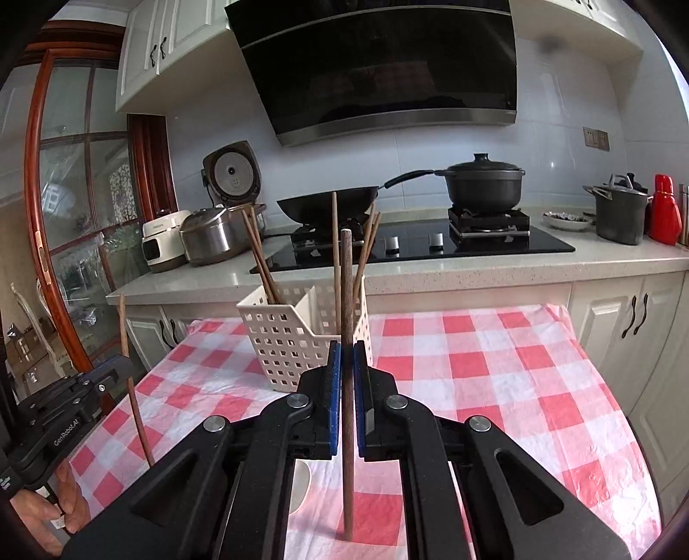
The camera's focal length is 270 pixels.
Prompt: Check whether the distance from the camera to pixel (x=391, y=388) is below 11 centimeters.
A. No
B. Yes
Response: B.

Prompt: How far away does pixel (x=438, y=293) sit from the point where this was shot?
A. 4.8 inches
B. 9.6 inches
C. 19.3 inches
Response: C.

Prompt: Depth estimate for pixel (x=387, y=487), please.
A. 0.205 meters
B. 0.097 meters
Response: A.

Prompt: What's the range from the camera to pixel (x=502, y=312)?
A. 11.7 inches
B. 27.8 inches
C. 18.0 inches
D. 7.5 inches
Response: C.

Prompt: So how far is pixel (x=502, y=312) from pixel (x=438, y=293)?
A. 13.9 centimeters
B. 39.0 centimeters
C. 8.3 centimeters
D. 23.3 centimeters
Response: A.

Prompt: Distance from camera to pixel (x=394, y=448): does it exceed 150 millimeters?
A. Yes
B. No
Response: B.

